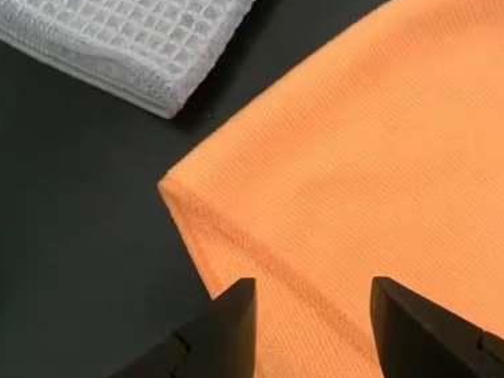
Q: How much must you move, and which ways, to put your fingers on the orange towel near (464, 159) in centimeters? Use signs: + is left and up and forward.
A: (-6.8, 1.9, 8.1)
